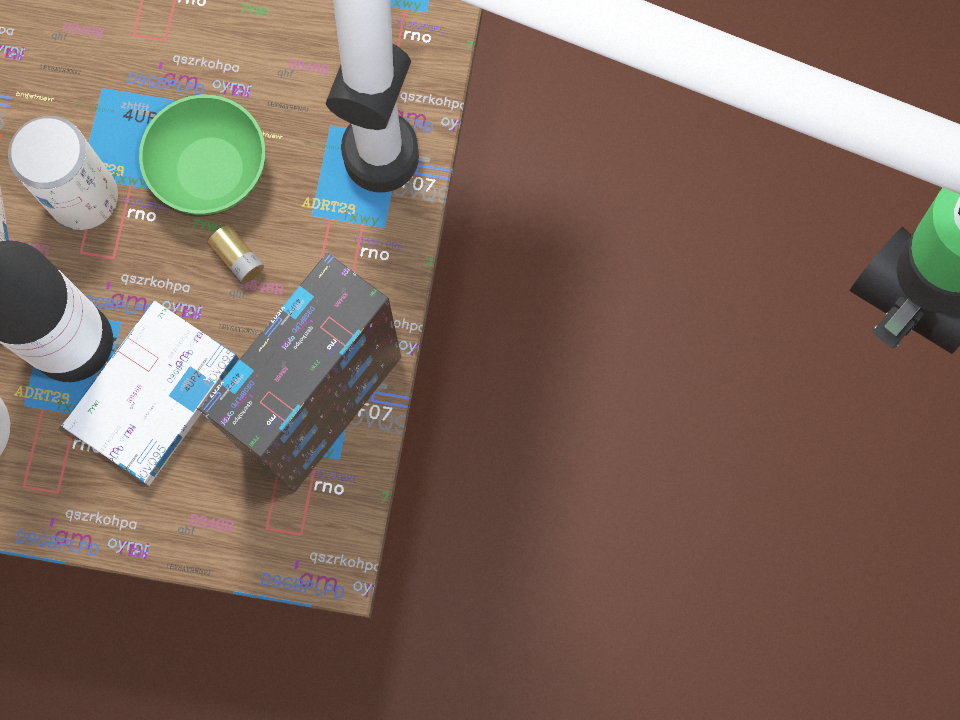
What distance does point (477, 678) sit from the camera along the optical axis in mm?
1889

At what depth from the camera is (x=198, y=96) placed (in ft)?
4.24

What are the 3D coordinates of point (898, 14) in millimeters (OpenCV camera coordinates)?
(626, -517, 2104)

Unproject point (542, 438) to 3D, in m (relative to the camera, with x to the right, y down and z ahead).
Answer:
(0.087, 0.109, 1.961)

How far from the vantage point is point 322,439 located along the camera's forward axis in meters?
1.21

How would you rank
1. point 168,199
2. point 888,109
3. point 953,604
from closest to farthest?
point 888,109, point 168,199, point 953,604

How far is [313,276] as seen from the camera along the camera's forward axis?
1082 mm

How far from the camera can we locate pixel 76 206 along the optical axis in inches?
49.03

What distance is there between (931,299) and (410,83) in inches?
20.93

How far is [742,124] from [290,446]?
3.821 ft

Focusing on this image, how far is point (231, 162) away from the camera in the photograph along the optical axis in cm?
131.9

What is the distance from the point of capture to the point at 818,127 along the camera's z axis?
911 mm

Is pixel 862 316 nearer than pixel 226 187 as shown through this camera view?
No

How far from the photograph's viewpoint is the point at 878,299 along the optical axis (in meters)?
1.18

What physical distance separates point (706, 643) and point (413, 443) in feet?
1.58

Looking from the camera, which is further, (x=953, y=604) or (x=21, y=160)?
(x=953, y=604)

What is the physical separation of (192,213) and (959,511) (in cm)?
119.1
